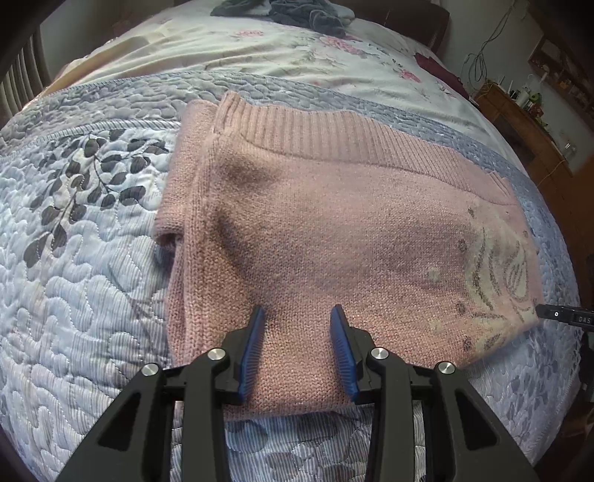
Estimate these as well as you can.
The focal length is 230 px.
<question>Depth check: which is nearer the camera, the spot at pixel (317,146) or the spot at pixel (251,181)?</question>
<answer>spot at pixel (251,181)</answer>
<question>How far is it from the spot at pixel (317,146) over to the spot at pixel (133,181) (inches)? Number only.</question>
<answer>6</answer>
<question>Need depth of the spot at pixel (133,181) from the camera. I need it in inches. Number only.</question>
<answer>6</answer>
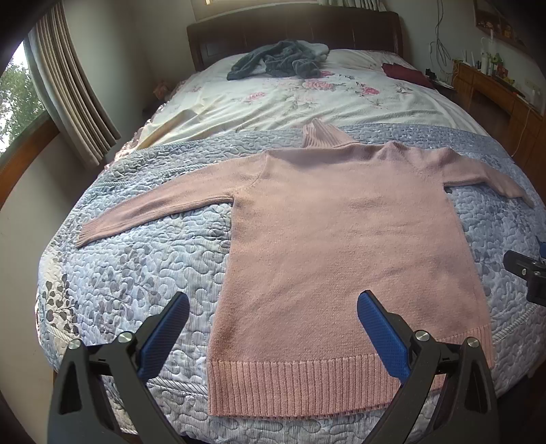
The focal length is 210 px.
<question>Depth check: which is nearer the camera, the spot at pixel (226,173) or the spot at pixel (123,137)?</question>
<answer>spot at pixel (226,173)</answer>
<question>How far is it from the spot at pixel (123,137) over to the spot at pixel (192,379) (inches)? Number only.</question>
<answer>64</answer>
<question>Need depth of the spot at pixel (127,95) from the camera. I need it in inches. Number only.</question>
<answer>44</answer>
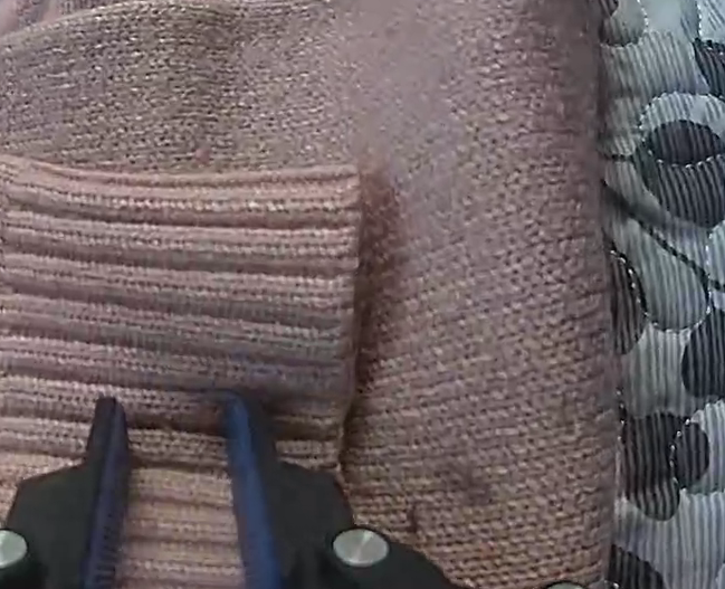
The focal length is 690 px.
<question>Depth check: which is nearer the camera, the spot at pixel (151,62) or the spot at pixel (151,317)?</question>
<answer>spot at pixel (151,317)</answer>
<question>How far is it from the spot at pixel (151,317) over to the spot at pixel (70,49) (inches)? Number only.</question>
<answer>3</answer>
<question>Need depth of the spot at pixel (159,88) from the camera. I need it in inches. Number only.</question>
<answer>5</answer>
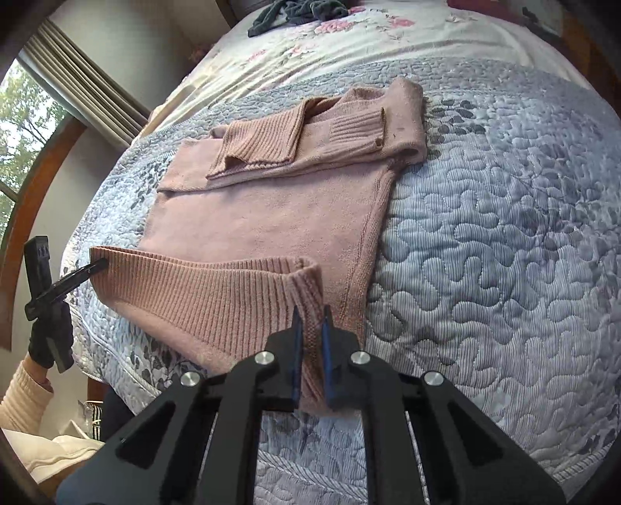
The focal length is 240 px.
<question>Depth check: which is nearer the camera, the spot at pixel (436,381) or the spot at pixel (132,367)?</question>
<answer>spot at pixel (436,381)</answer>
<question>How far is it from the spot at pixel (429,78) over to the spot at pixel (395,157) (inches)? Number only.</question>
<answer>9</answer>
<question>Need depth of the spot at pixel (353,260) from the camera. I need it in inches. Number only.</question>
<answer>8</answer>
